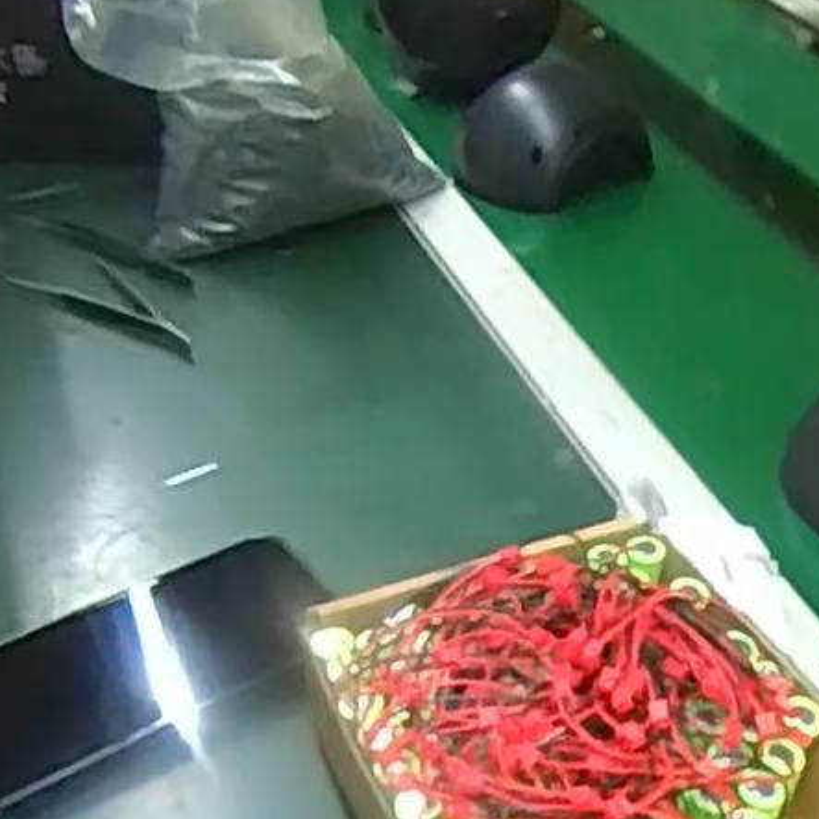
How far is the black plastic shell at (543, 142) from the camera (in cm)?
82.0
